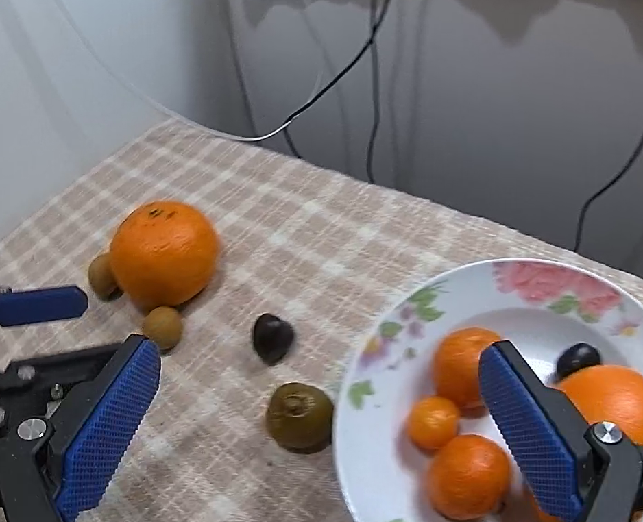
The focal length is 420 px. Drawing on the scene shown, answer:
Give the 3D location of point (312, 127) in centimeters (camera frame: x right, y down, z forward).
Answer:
(-1.2, -17.5, 53.5)

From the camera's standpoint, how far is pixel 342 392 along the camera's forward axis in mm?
180

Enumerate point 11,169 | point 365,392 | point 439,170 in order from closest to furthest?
point 365,392 < point 11,169 < point 439,170

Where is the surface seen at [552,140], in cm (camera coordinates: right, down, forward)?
(22.4, -11.2, 35.1)

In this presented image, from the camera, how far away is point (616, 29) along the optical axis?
0.792ft

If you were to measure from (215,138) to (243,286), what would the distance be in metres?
0.204

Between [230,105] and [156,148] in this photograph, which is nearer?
[156,148]

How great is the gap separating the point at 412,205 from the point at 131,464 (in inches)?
10.04

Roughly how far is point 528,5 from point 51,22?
44.8cm

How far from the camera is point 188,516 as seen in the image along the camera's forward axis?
17.3 centimetres

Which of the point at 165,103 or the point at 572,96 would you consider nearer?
the point at 572,96

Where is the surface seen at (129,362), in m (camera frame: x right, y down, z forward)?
(-0.049, 0.027, 0.098)

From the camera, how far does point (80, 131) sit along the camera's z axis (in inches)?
15.28

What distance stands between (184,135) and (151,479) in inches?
13.61

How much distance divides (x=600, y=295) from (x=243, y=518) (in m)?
0.216

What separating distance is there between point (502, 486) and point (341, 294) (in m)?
0.152

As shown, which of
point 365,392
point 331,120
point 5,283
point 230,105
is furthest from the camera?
point 230,105

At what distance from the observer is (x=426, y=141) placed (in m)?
0.448

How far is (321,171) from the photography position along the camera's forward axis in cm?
34.3

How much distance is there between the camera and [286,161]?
36.0 cm

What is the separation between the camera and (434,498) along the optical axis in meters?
0.149

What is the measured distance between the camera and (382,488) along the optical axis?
158 mm

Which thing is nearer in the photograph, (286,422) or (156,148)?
(286,422)
